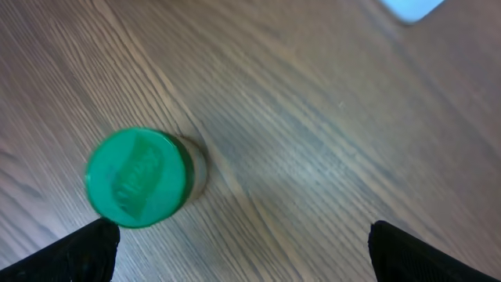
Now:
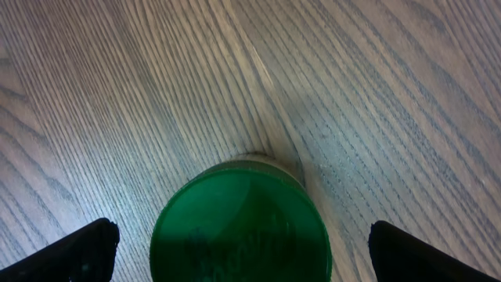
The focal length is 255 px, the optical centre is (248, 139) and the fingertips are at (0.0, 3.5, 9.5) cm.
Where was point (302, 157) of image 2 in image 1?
[202, 133]
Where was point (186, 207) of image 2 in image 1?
[103, 154]
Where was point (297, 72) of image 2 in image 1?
[190, 79]
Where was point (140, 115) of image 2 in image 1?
[86, 127]
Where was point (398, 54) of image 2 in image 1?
[253, 56]
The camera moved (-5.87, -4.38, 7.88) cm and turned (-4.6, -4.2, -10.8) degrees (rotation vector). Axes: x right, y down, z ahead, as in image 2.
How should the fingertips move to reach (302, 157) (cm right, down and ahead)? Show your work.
Match in image 1: (202, 133)
Lens distortion: small
With the camera's turn undone = (202, 133) rotated by (4.6, 4.2, 10.8) degrees = (225, 106)
Shift in x = 225 - 302 = -77 px
Pixels from centre = 225 - 248 = -23 px
Depth = (focal length * move right - pixels from centre * move ahead) / shift = (255 * (-5.87) - (-23) * 7.88) / (-77) = (-1496.85 - (-181.24)) / (-77) = -1315.61 / (-77) = 17.1 cm
Right of the camera = (x - centre x) * depth / focal length = (302 - 248) * 17.1 / 255 = 3.6 cm
Down from the camera = (y - centre y) * depth / focal length = (157 - 139) * 17.1 / 255 = 1.2 cm
From the fingertips = (right, down, depth) - fingertips = (3.6, 1.2, 17.1) - (0.0, 3.5, 9.5) = (3.6, -2.3, 7.6) cm
Between the fingers? no
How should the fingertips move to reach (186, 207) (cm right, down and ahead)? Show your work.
Match in image 1: (103, 154)
Lens distortion: small
With the camera's turn undone = (103, 154) rotated by (4.6, 4.2, 10.8) degrees = (128, 109)
Shift in y = 109 - 207 = -98 px
Pixels from centre = 109 - 139 = -30 px
Depth = (focal length * move down - pixels from centre * move ahead) / shift = (255 * (-4.38) - (-30) * 7.88) / (-98) = (-1116.9 - (-236.4)) / (-98) = -880.5 / (-98) = 9.0 cm
Right of the camera = (x - centre x) * depth / focal length = (186 - 248) * 9.0 / 255 = -2.2 cm
Down from the camera = (y - centre y) * depth / focal length = (207 - 139) * 9.0 / 255 = 2.4 cm
From the fingertips = (right, down, depth) - fingertips = (-2.2, 2.4, 9.0) - (0.0, 3.5, 9.5) = (-2.2, -1.1, -0.5) cm
Between the fingers? maybe
